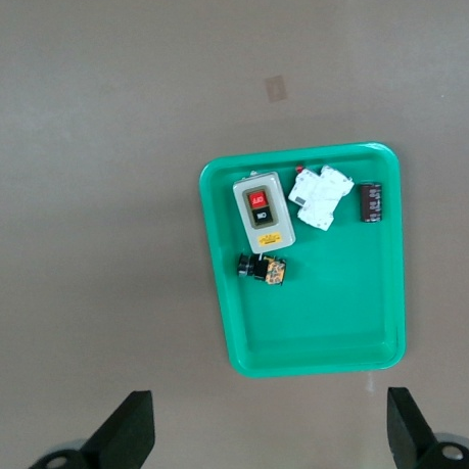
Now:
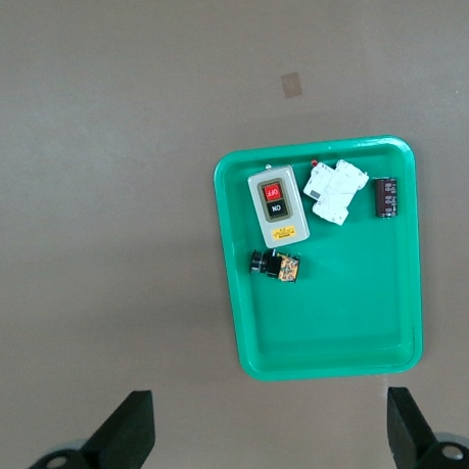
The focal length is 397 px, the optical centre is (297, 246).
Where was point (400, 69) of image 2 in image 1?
[385, 73]
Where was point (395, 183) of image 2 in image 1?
[380, 189]
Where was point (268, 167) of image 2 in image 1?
[253, 173]
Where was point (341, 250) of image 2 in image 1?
[327, 253]
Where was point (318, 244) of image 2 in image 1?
[304, 247]
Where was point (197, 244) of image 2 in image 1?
[185, 247]
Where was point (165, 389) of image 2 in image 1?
[157, 385]
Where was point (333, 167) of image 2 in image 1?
[318, 173]
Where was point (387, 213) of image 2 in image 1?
[372, 218]
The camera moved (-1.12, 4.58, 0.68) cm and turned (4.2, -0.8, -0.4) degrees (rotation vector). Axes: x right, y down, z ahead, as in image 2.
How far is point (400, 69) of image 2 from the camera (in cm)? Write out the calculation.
In image 1: (385, 73)
Lens distortion: small
With the camera's turn undone = (385, 73) rotated by (-4.2, 0.8, 0.4) degrees = (389, 107)
Disparity in y = 107 - 69 = 38 px
Pixels from centre = 107 - 246 = -139 px
Depth = (focal length * move down - pixels from centre * move ahead) / disparity = (397 * 4.58 - (-139) * 0.68) / 38 = (1818.26 - (-94.52)) / 38 = 1912.78 / 38 = 50.3 cm
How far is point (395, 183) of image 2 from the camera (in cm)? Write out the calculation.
In image 1: (380, 189)
Lens distortion: small
With the camera's turn undone = (380, 189) rotated by (-4.2, 0.8, 0.4) degrees = (385, 219)
Disparity in y = 219 - 183 = 36 px
Pixels from centre = 219 - 246 = -27 px
Depth = (focal length * move down - pixels from centre * move ahead) / disparity = (397 * 4.58 - (-27) * 0.68) / 36 = (1818.26 - (-18.36)) / 36 = 1836.62 / 36 = 51.0 cm
